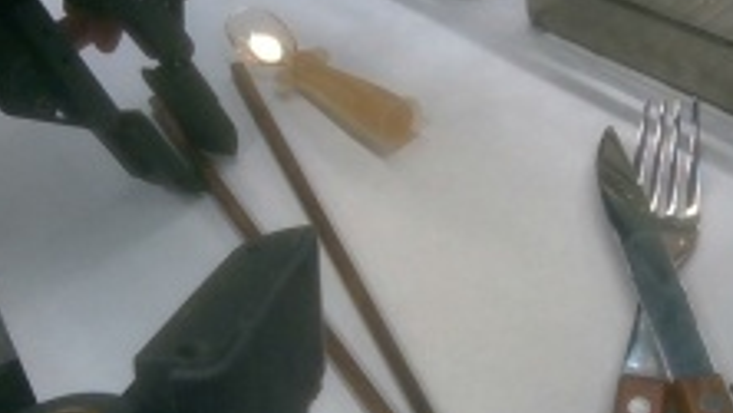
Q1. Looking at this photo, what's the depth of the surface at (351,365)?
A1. Its depth is about 219 millimetres.

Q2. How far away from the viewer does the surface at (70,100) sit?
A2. Maybe 259 millimetres.

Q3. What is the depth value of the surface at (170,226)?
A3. It's about 289 millimetres away.

